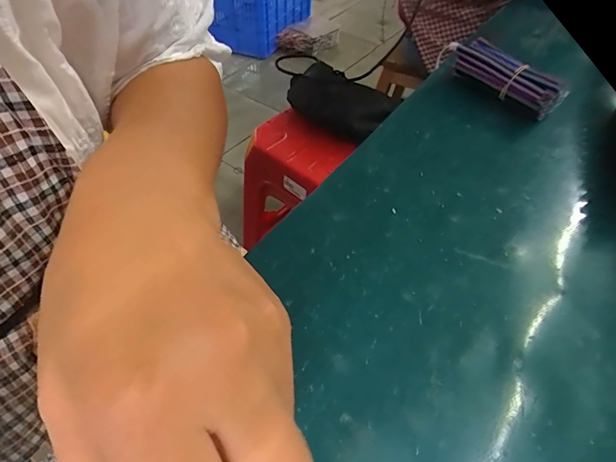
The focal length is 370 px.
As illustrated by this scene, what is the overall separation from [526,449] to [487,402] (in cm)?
2.5

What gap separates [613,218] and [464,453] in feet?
0.68

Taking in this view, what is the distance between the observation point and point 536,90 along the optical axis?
0.35 metres

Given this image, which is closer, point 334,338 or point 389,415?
point 389,415

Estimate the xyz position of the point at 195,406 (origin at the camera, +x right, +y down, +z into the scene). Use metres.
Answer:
(-0.029, 0.045, 0.095)

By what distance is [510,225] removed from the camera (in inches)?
10.70

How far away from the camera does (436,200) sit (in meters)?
0.28

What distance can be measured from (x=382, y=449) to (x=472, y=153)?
248mm

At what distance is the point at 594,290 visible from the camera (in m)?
0.23

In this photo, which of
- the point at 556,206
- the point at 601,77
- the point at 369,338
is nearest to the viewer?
the point at 369,338

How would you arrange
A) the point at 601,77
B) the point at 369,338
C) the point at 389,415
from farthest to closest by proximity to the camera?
the point at 601,77 → the point at 369,338 → the point at 389,415

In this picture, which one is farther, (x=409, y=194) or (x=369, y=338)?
(x=409, y=194)

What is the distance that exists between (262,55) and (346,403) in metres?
2.09

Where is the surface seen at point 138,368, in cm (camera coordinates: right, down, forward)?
(-4.3, 3.5, 9.3)

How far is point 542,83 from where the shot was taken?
33.7cm

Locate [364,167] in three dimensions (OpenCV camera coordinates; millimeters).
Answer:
(46, -51, 297)

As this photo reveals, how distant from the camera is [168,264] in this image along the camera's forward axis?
122 millimetres

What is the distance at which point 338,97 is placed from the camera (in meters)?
0.69

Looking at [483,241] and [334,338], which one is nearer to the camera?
[334,338]

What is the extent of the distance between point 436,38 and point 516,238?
0.72 meters

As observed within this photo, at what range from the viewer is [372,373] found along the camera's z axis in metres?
0.20

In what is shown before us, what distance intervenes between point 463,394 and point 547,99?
0.28 m

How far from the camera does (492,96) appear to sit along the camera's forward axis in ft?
1.21
